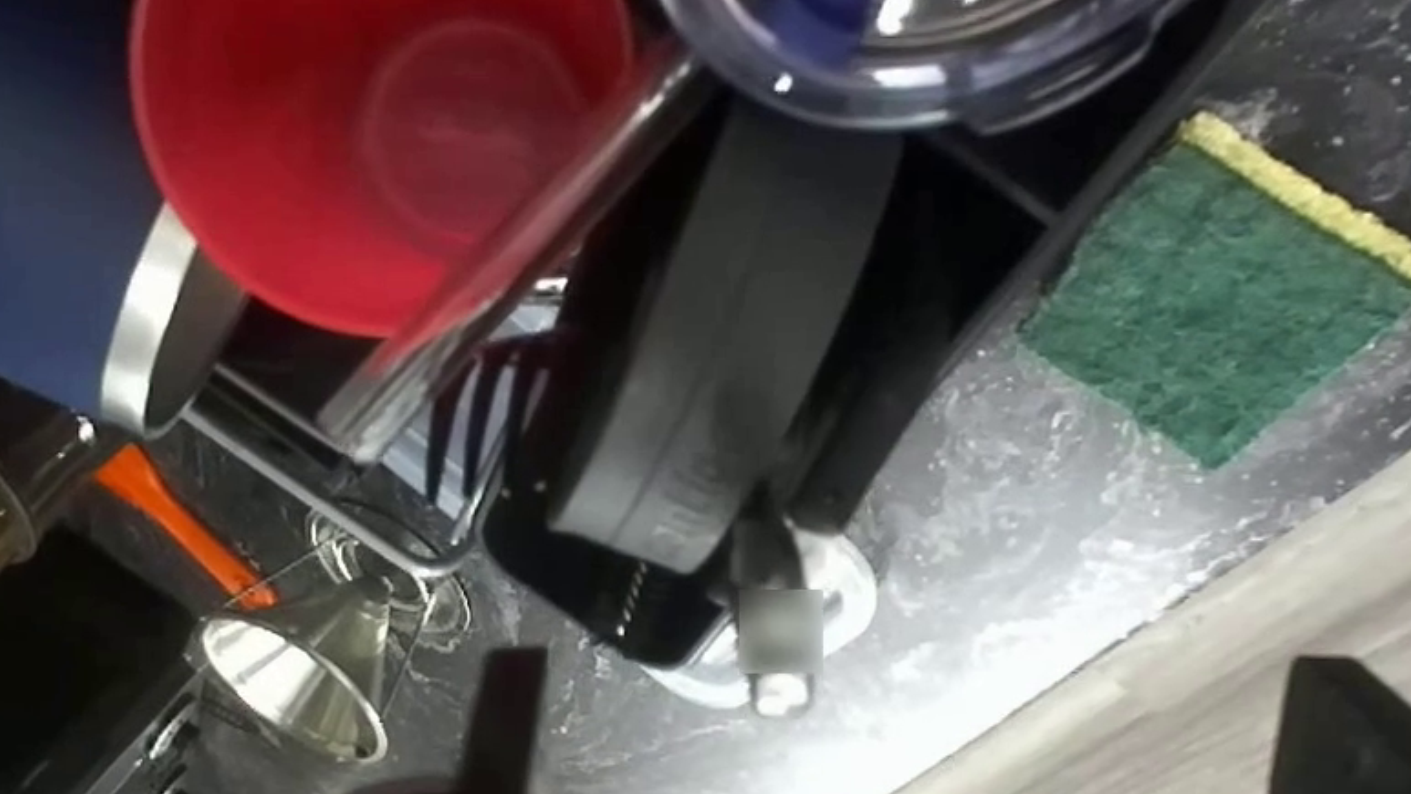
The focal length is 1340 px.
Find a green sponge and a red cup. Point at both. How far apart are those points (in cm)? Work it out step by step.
Green sponge: at (1238, 280), depth ~ 34.0 cm
Red cup: at (378, 20), depth ~ 26.6 cm
Offset across the image ~ 20.5 cm
Depth offset = 34.0 - 26.6 = 7.4 cm
Straight-line distance = sqrt(offset across the image**2 + depth offset**2) = sqrt(20.5**2 + 7.4**2) = 21.8 cm
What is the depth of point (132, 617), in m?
0.91
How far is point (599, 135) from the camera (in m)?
0.18
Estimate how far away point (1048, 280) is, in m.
0.37
